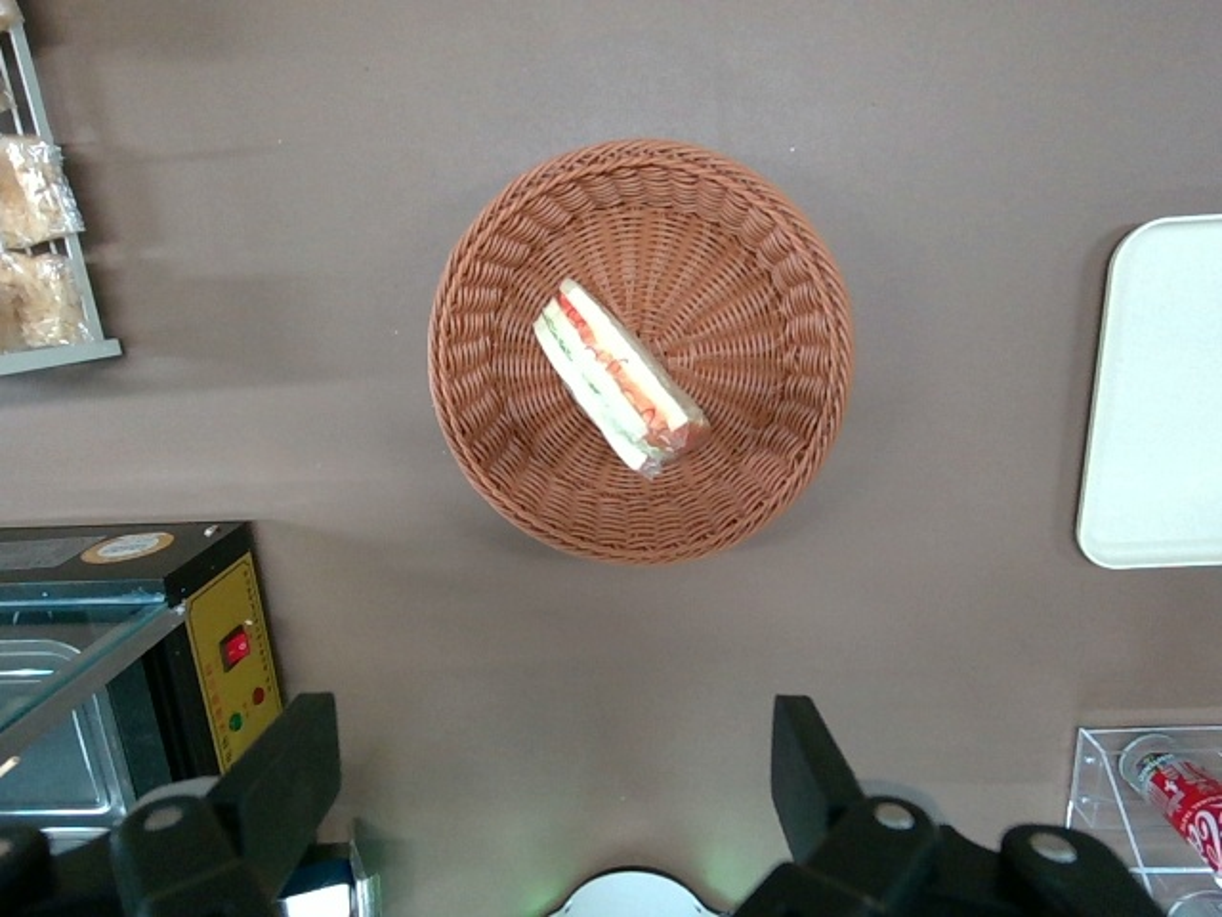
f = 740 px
(1) In the sentence 'the sandwich is ___ than the round reddish-brown wicker basket located at (762, 251)', which word makes the sentence false, bigger or smaller?
Solution: Bigger.
(2) Would it be wrong to call the sandwich the larger one compared with the round reddish-brown wicker basket located at (762, 251)?
Solution: Yes.
